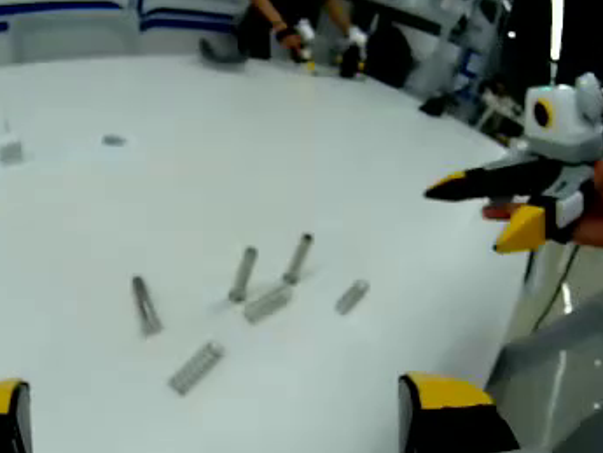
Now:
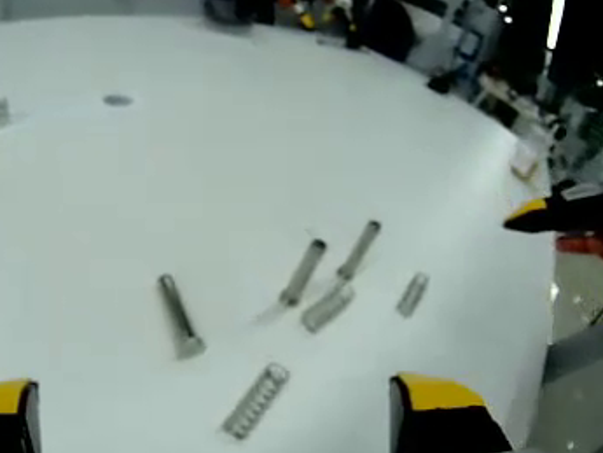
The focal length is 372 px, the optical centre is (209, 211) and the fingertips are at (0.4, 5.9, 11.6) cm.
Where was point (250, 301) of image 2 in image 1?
[205, 296]
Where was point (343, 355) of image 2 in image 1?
[280, 343]
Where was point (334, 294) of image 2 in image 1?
[273, 294]
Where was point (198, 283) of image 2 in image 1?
[164, 281]
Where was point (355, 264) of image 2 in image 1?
[297, 271]
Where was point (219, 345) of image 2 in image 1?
[174, 328]
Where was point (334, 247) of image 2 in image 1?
[265, 254]
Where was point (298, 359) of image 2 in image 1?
[238, 343]
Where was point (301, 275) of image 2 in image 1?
[242, 277]
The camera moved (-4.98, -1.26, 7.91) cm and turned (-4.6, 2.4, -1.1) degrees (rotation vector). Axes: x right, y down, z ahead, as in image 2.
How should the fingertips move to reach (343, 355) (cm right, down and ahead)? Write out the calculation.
Match in image 1: (280, 343)
Lens distortion: too large to triangulate
Depth: about 23.6 cm
Right of the camera: about 9.5 cm
Down from the camera: about 10.2 cm
Offset = (right, down, depth) - fingertips = (9.5, 10.2, 23.6) - (0.4, 5.9, 11.6) = (9.1, 4.3, 12.0) cm
If I closed now, would that point be between the fingertips? no
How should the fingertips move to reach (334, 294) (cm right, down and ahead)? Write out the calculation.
Match in image 1: (273, 294)
Lens distortion: too large to triangulate
Depth: about 26.8 cm
Right of the camera: about 9.6 cm
Down from the camera: about 6.3 cm
Offset = (right, down, depth) - fingertips = (9.6, 6.3, 26.8) - (0.4, 5.9, 11.6) = (9.2, 0.4, 15.2) cm
If I closed now, would that point be between the fingertips? no
